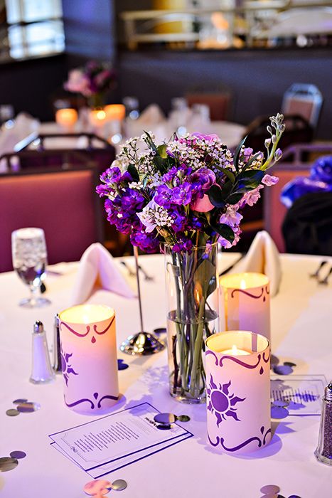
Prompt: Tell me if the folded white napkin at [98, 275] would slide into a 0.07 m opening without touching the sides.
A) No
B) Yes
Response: A

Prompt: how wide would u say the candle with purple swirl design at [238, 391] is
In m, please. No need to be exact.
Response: 0.1 m.

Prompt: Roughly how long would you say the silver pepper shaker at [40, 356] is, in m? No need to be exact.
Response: 0.1 m.

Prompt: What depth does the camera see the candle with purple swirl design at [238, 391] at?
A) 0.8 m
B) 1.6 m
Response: B

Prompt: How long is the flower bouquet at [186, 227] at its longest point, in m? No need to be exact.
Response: 0.4 m.

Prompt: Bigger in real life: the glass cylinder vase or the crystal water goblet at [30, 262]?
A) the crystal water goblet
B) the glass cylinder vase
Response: B

